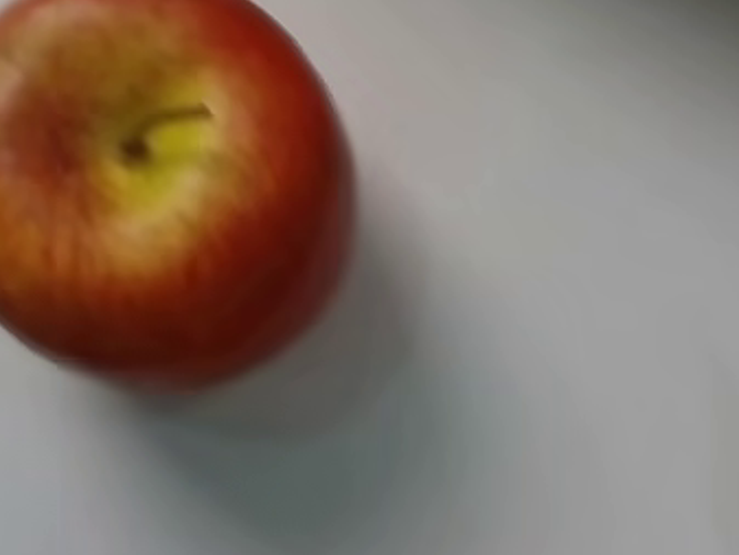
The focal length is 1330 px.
1. From this vantage point, how far off is the apple @ (139, 163)? Roughly is fine.
about 245 mm
2. Which sits closer to the camera, the surface at (709, 211) or the surface at (176, 29), in this frame?
the surface at (176, 29)
3. What's the depth of the surface at (551, 435) in this frame? Roughly is fine.
about 318 mm
